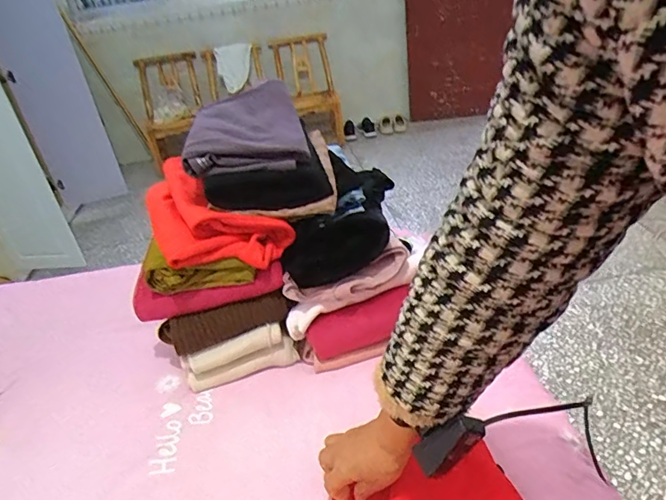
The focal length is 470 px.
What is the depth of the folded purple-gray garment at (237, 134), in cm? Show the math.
Opposite edges: (181, 153), (310, 153)
Actual size: about 20.5 cm
Size in the image = 310 - 181 = 129 px
Depth = focal length * actual size / size in the image = 470 * 20.5 / 129 = 74.7 cm
